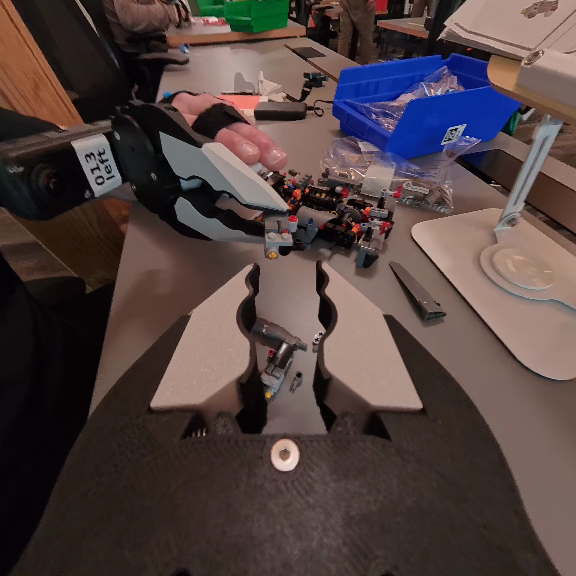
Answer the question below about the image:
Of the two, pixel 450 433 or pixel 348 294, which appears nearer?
pixel 450 433

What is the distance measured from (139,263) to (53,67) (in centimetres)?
110.1

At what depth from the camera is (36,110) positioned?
16.49 inches

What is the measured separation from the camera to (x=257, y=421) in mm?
201

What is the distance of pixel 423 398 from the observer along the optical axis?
64 mm

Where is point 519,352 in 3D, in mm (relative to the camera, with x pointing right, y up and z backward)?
(219, -61, -229)

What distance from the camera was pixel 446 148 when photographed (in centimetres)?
38.2

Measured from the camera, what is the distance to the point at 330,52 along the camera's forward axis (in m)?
1.10

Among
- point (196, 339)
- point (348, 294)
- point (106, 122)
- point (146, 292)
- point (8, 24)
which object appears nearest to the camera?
point (196, 339)

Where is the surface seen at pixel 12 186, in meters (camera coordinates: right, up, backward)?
(-0.164, 0.060, -0.144)

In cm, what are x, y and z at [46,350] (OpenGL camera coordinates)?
(-25.8, -6.7, -25.8)

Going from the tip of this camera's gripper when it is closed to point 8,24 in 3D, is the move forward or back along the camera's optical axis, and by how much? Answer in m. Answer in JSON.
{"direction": "forward", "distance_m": 0.235}

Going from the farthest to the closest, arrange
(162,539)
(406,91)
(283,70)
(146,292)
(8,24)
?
(283,70) > (406,91) > (8,24) > (146,292) > (162,539)

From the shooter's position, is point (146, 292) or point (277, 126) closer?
point (146, 292)

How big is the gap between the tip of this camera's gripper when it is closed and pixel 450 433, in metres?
0.11

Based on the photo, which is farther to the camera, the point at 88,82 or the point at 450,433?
the point at 88,82

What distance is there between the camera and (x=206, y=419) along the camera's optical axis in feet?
0.21

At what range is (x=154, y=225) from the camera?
36.0 cm

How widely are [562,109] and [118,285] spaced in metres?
0.46

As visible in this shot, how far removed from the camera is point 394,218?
1.173ft

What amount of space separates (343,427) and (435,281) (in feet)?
0.93

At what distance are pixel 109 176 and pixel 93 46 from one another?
1.28m

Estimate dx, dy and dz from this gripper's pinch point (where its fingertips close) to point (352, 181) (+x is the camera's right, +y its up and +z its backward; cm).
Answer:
(8.9, 13.3, -18.3)

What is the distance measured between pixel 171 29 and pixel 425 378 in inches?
85.17

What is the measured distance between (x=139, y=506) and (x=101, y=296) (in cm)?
51.6

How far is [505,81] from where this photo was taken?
229 mm

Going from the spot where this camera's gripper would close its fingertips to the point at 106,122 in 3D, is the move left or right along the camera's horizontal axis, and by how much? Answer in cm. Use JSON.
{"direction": "left", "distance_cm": 15.2}
